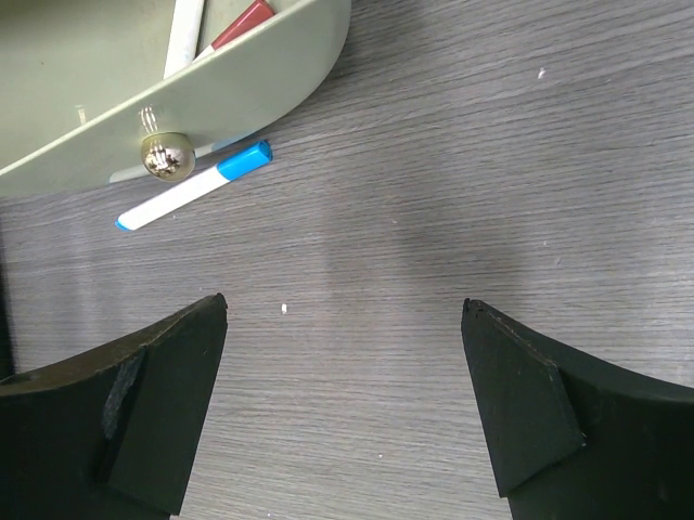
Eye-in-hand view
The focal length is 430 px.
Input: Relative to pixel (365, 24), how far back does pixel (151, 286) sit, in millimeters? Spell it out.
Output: Seventy-six millimetres.
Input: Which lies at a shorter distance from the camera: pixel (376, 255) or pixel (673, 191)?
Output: Pixel (673, 191).
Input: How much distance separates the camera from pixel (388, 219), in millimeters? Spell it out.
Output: Two hundred fourteen millimetres.
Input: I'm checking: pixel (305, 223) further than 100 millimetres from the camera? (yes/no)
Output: Yes.
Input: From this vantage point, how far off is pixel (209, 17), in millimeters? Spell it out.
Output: Two hundred sixteen millimetres.
